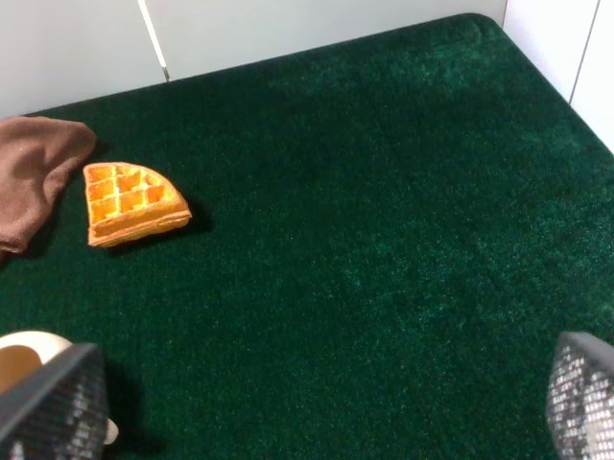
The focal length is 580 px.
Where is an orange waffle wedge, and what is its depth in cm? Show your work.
Location: (130, 201)
Edges: (86, 206), (183, 198)
Apparent size = sqrt((183 - 86)^2 + (206 - 198)^2) = 97 px
Real size: about 8.1 cm
Distance = focal length * real size / apparent size = 580 * 8.1 / 97 = 48.4 cm
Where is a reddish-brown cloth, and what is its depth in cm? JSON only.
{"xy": [33, 172], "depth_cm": 54.3}
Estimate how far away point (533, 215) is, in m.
0.482
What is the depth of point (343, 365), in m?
0.411
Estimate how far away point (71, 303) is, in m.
0.470
